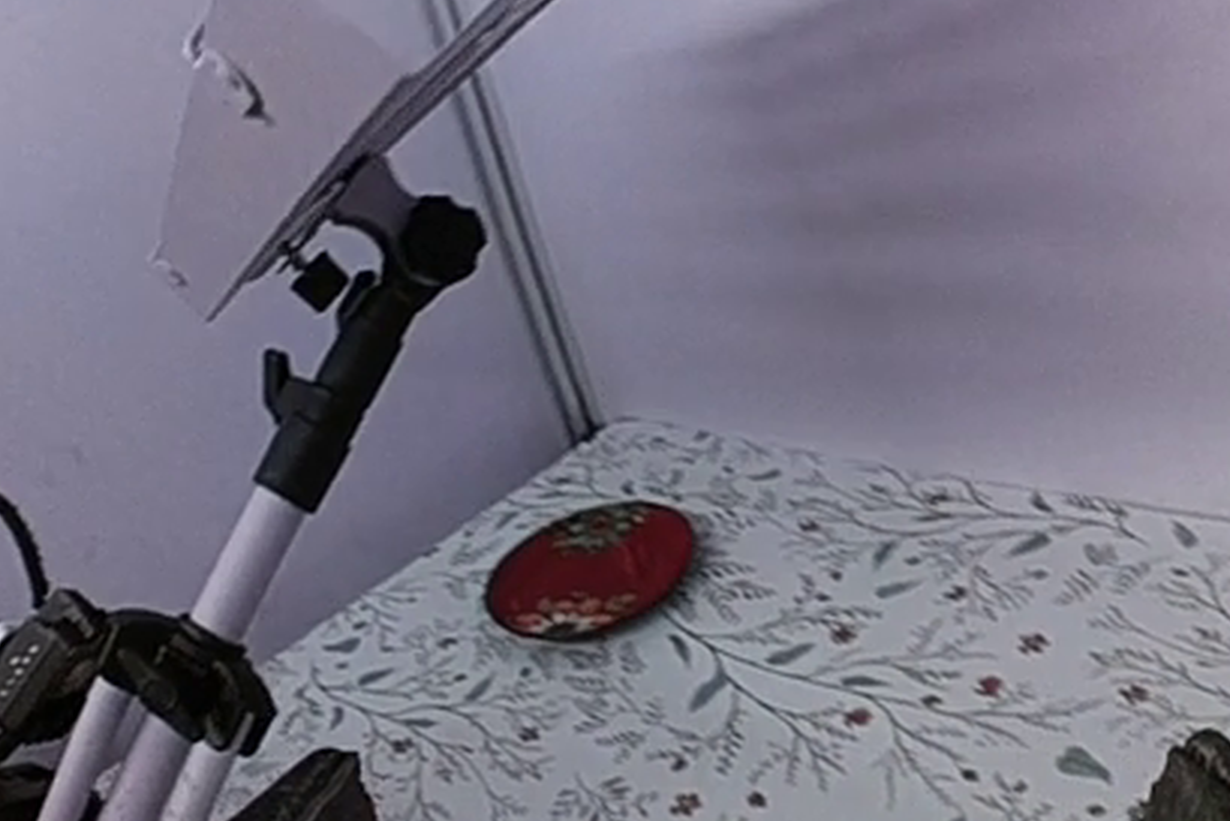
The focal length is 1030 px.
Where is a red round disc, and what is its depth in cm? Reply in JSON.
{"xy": [602, 566], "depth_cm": 72.0}
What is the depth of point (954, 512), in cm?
68.5
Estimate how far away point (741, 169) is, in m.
0.738
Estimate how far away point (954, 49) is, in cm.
58.4
